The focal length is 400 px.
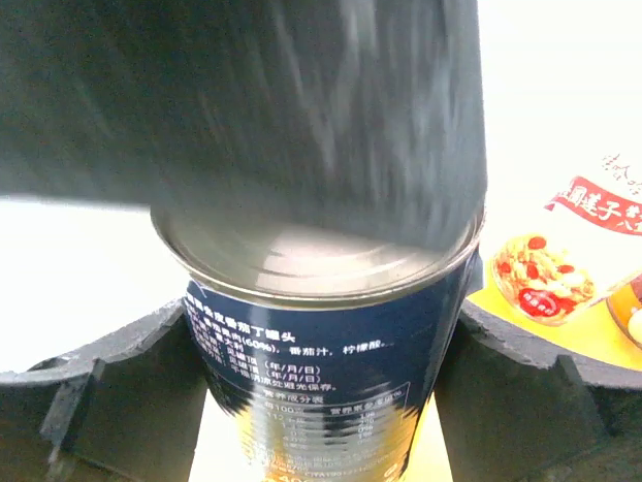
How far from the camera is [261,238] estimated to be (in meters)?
0.077

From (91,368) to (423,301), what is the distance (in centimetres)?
5.9

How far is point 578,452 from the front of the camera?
6.0 centimetres

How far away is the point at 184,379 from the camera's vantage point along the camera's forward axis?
106 millimetres

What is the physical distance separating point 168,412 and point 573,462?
8.3 cm

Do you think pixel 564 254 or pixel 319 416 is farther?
pixel 564 254

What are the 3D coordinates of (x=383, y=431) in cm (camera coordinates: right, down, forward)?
(1.5, 4.6, 9.5)

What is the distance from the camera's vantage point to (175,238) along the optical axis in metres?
0.078

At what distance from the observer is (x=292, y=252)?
7.5 cm

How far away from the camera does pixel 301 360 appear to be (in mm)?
74

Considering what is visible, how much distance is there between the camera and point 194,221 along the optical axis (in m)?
0.079

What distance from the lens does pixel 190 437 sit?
0.111 meters

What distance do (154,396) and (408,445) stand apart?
2.79 inches

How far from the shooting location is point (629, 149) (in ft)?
0.630

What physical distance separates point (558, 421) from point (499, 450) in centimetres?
2.6

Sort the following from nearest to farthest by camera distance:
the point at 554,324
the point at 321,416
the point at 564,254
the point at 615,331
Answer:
the point at 321,416, the point at 564,254, the point at 554,324, the point at 615,331

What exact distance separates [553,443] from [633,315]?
268 mm

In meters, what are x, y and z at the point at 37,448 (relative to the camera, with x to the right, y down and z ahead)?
(-0.040, 0.029, 0.058)

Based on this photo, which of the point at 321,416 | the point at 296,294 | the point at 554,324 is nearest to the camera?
the point at 296,294

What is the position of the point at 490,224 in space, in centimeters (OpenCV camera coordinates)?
(13.4, -1.3, 31.5)

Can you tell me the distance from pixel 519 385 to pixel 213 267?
0.059 meters

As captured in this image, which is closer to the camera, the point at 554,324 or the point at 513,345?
the point at 513,345

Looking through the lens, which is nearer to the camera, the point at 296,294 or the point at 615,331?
the point at 296,294
